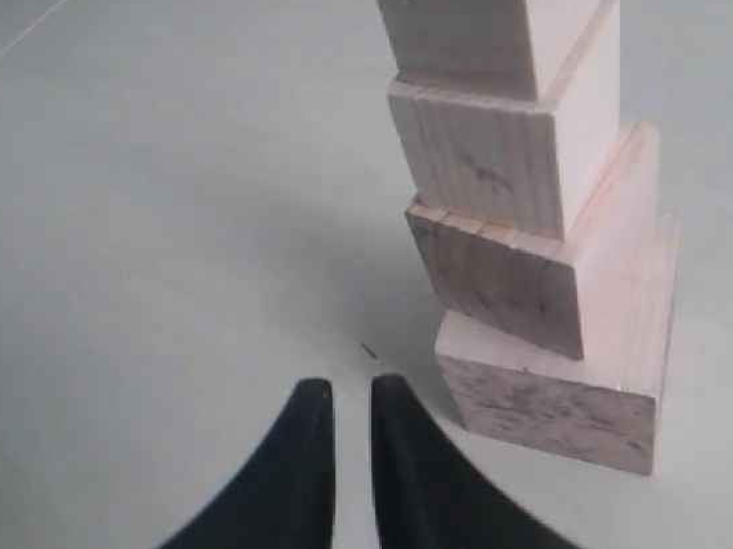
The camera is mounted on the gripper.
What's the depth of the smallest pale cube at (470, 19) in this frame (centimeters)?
14.9
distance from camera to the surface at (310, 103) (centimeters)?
51.2
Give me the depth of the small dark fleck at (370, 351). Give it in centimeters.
36.3
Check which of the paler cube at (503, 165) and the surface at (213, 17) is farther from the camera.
surface at (213, 17)
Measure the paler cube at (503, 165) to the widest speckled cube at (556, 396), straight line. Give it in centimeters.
10.9
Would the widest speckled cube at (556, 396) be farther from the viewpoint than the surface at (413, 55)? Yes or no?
yes
